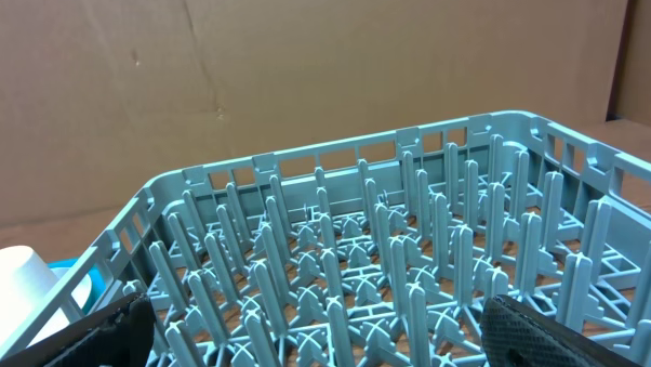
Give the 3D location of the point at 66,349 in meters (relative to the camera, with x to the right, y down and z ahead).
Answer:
(-0.048, 0.030, 0.063)

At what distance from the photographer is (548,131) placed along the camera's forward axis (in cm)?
39.2

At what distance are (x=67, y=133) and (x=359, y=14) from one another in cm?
51.9

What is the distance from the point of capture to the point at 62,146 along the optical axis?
588 mm

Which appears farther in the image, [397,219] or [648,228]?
[397,219]

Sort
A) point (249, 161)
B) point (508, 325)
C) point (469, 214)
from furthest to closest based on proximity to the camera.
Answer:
point (249, 161), point (469, 214), point (508, 325)

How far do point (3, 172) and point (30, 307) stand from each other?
0.41m

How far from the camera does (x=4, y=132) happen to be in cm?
57.3

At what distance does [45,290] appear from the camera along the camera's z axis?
0.35 metres

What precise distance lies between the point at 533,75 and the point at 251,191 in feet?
1.60

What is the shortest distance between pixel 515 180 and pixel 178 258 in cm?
41.2

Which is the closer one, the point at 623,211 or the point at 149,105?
the point at 623,211

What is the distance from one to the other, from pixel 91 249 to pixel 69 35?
1.280ft

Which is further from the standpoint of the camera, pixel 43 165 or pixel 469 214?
pixel 43 165

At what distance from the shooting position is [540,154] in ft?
1.35

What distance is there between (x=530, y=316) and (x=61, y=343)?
9.5 centimetres

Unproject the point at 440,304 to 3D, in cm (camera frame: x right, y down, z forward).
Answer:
(10.4, 11.0, 32.0)

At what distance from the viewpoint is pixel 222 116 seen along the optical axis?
58.0cm

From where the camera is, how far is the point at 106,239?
33.1 centimetres

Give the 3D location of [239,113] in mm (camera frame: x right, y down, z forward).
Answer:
(-143, -117, 579)

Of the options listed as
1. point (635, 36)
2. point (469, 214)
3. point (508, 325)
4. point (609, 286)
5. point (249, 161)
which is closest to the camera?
point (508, 325)

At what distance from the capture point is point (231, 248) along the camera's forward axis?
0.41 meters

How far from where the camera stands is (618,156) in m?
0.30
